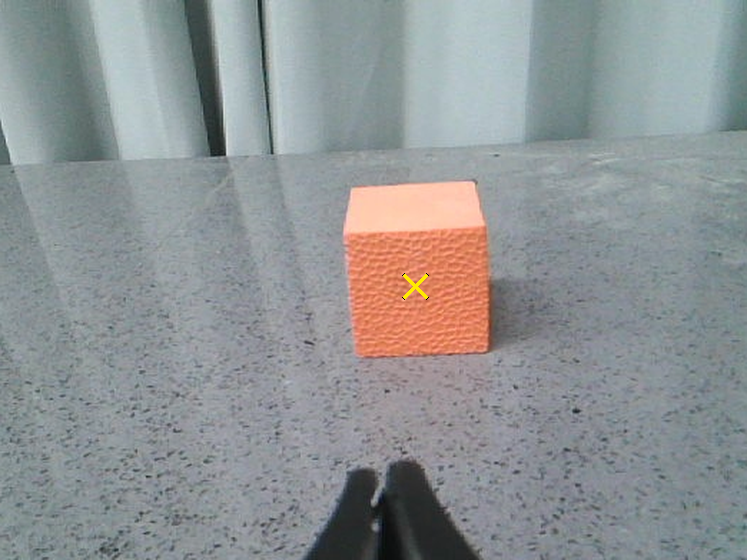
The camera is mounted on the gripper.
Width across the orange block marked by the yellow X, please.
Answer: 5.8 centimetres
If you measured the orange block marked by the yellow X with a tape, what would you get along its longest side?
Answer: 8.3 centimetres
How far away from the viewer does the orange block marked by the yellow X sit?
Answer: 29.6 centimetres
